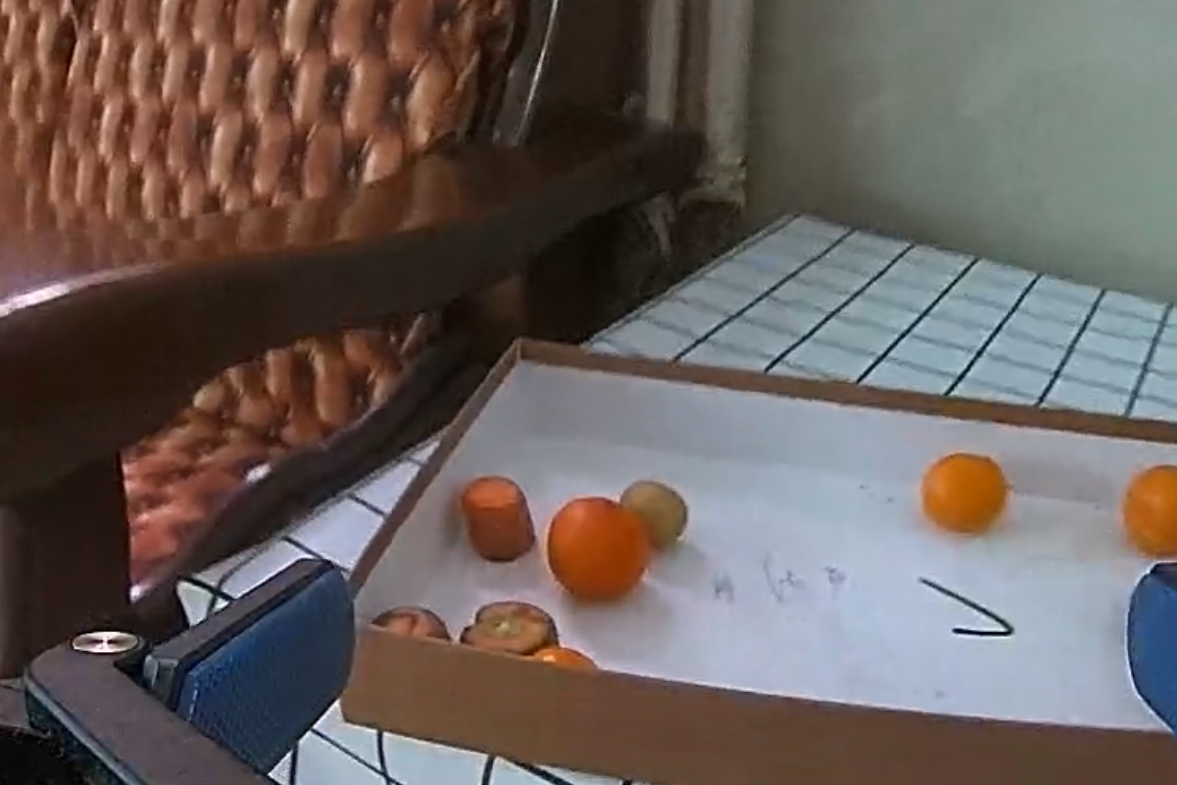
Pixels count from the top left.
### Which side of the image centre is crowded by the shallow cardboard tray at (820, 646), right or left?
Right.

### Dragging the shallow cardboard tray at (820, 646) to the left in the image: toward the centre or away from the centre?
Toward the centre.

